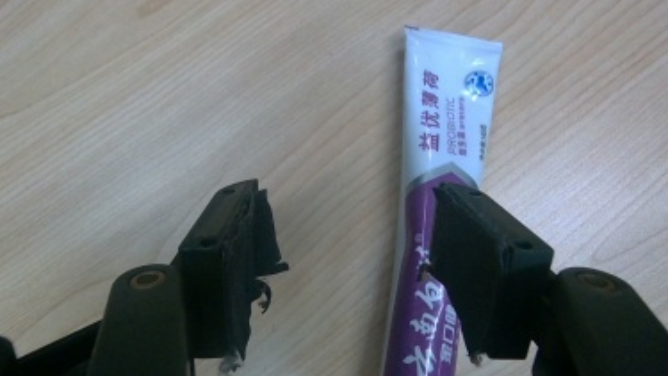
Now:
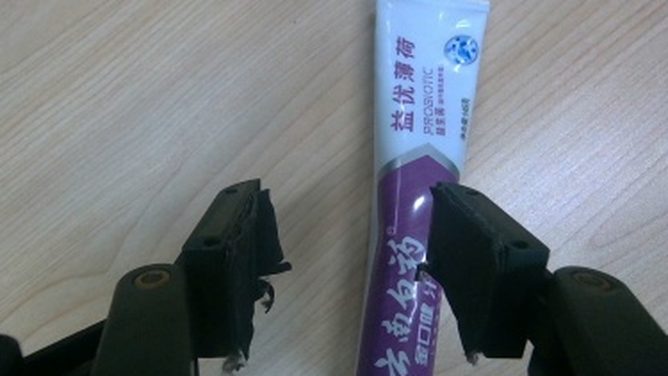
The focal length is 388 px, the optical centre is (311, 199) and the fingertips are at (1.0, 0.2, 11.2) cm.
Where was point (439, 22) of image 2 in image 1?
[460, 59]
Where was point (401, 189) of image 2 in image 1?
[428, 202]
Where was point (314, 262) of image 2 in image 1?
[343, 269]
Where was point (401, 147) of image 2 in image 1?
[428, 164]
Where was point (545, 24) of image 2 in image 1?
[550, 64]
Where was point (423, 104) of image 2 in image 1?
[446, 128]
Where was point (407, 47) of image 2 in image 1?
[432, 79]
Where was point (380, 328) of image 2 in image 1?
[408, 327]
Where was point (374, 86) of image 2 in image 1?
[403, 111]
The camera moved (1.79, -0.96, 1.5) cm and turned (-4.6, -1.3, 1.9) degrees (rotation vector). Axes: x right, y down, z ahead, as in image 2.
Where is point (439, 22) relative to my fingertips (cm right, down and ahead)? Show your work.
Same point in image 1: (460, 59)
Lens distortion: small
Corrected for the turn = (460, 59) rotated by (4.6, 1.3, -1.9) degrees = (470, 16)
Disparity in x = 470 - 439 = 31 px
Pixels from centre = 470 - 311 = 159 px
Depth = (focal length · move right - pixels from centre · move ahead) / disparity = (388 · 1.79 - 159 · 1.5) / 31 = (694.52 - 238.5) / 31 = 456.02 / 31 = 14.7 cm
Right of the camera = (x - centre x) · depth / focal length = (439 - 311) · 14.7 / 388 = 4.8 cm
Down from the camera = (y - centre y) · depth / focal length = (22 - 199) · 14.7 / 388 = -6.7 cm
Offset = (right, down, depth) - fingertips = (4.8, -6.7, 14.7) - (1.0, 0.2, 11.2) = (3.8, -6.9, 3.5) cm
If I closed now, would that point be between the fingertips? no
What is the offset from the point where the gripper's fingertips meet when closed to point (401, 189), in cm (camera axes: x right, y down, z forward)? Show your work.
Same point in image 1: (428, 202)
Lens distortion: small
Corrected for the turn = (428, 202) rotated by (4.6, 1.3, -1.9) degrees = (438, 167)
Disparity in x = 438 - 401 = 37 px
Pixels from centre = 438 - 311 = 127 px
Depth = (focal length · move right - pixels from centre · move ahead) / disparity = (388 · 1.79 - 127 · 1.5) / 37 = (694.52 - 190.5) / 37 = 504.02 / 37 = 13.6 cm
Right of the camera = (x - centre x) · depth / focal length = (401 - 311) · 13.6 / 388 = 3.2 cm
Down from the camera = (y - centre y) · depth / focal length = (189 - 199) · 13.6 / 388 = -0.4 cm
Offset = (right, down, depth) - fingertips = (3.2, -0.4, 13.6) - (1.0, 0.2, 11.2) = (2.2, -0.6, 2.4) cm
If I closed now, would that point be between the fingertips? no
